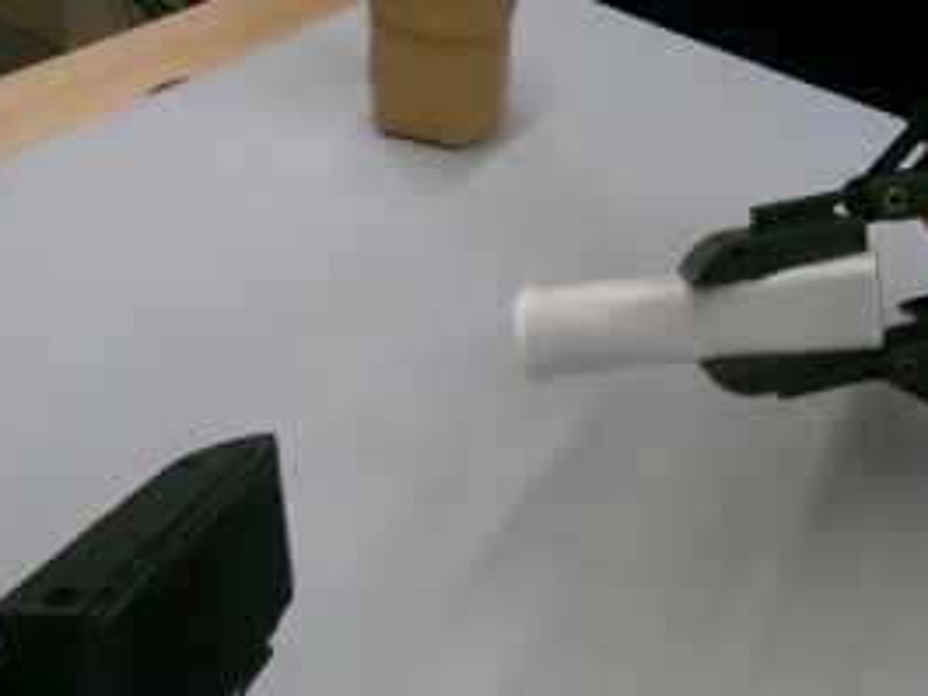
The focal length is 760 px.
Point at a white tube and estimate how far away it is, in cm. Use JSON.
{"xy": [604, 323], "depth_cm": 18.5}
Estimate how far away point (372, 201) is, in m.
0.346
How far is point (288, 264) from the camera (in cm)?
31.1
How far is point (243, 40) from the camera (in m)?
0.460
